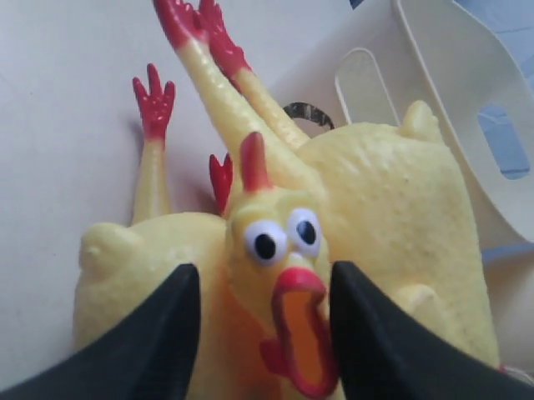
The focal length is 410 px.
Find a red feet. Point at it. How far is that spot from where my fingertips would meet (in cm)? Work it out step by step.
Where the fingertips would meet: at (263, 291), depth ~ 12.0 cm
Red feet: at (156, 104), depth ~ 23.6 cm
Ahead = object depth - fingertip depth = 23.6 - 12.0 = 11.6 cm
Right of the fingertips ~ -6.2 cm
Down from the fingertips ~ -7.7 cm
Distance = sqrt(ahead**2 + right**2 + down**2) = sqrt(11.6**2 + (-6.2)**2 + (-7.7)**2) = 15.2 cm
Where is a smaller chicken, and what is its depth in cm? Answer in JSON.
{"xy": [260, 260], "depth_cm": 10.5}
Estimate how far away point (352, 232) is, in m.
0.146
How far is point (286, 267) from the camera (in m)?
0.104
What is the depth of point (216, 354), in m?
0.134
